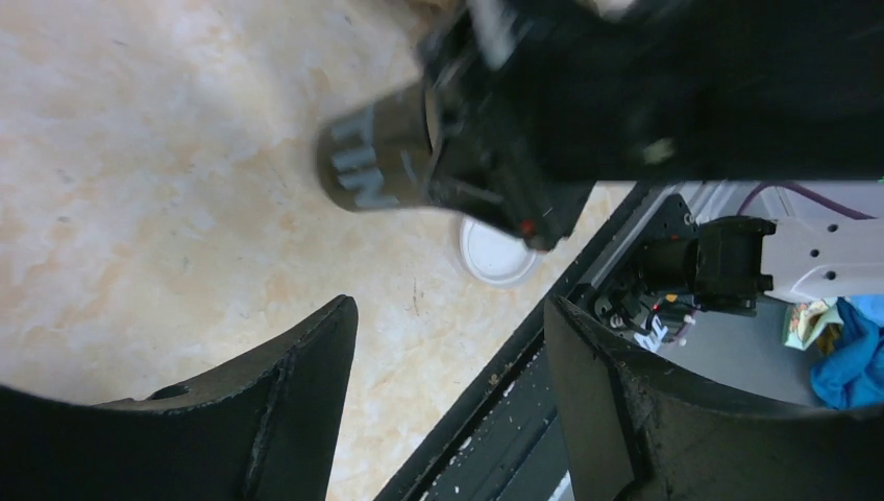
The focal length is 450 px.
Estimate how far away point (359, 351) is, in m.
0.357
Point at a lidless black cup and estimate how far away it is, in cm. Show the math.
Location: (372, 145)
Edge pixels: (372, 102), (381, 209)
Apparent size = √((381 - 372)² + (209 - 102)²) = 107 px
Actual size ≈ 6.7 cm
Depth = focal length × actual size / apparent size = 450 × 6.7 / 107 = 28.2 cm
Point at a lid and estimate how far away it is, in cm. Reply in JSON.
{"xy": [501, 261], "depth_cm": 42.6}
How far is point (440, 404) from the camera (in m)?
0.391
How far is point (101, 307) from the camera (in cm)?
27.7
